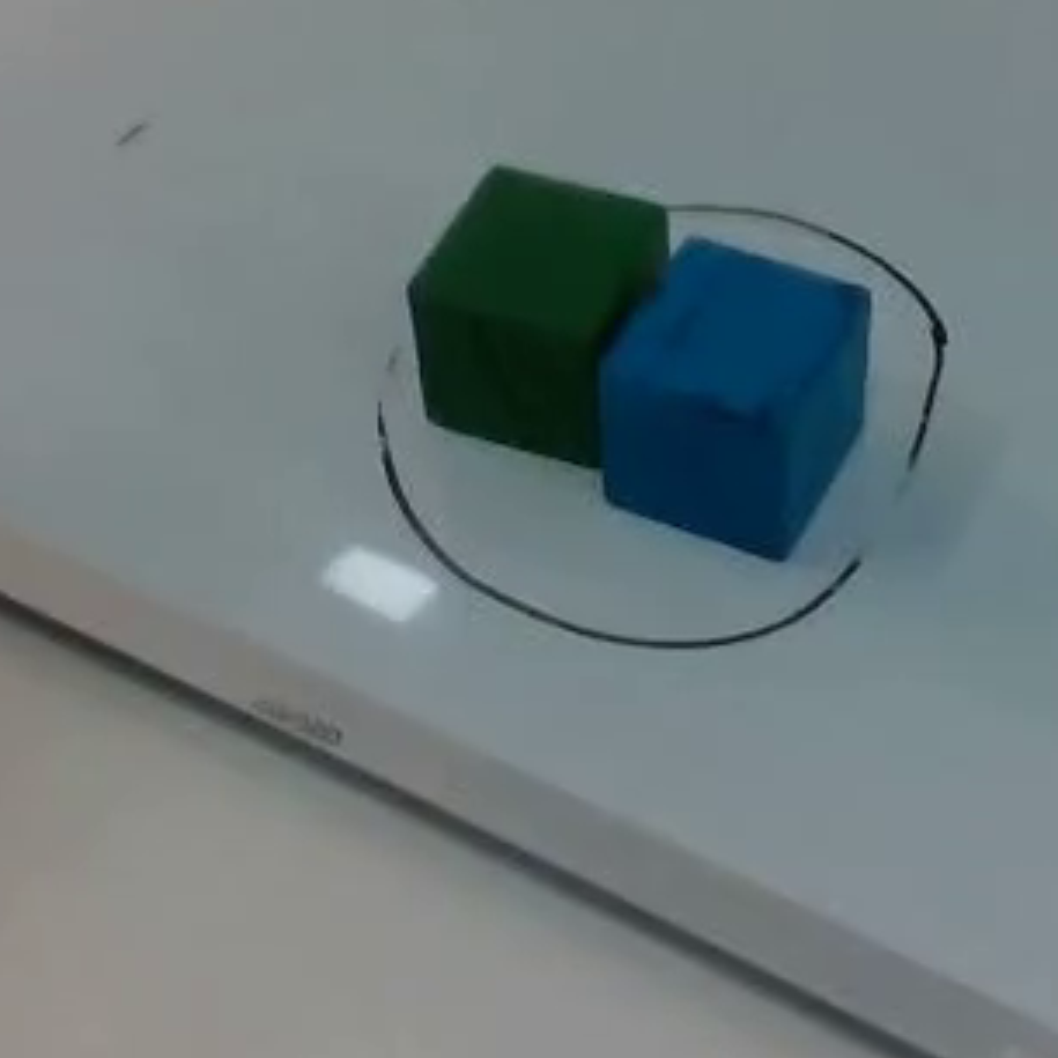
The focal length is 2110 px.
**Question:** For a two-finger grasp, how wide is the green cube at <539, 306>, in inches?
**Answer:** 2.0 in

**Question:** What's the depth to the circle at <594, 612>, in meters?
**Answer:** 0.490 m

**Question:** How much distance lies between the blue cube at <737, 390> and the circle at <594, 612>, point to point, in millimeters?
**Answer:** 64 mm

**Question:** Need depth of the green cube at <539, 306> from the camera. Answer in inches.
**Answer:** 19.2 in

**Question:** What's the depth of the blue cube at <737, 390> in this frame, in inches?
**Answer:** 18.4 in

